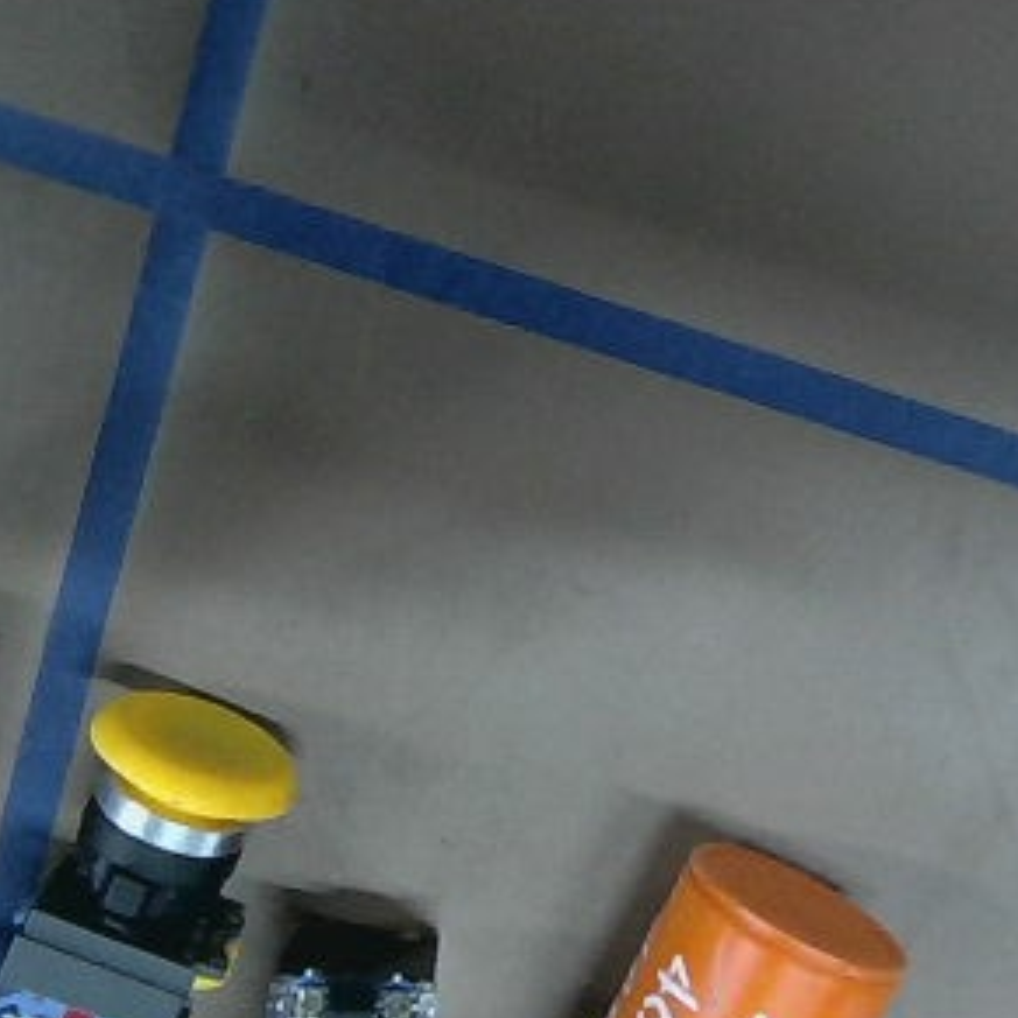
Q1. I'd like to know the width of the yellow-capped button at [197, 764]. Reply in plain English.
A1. Just about 3.8 cm.

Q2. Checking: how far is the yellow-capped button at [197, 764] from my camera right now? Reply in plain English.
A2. It's 28.6 cm away.

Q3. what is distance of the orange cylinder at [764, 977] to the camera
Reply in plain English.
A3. The orange cylinder at [764, 977] sits about 28.9 cm away.

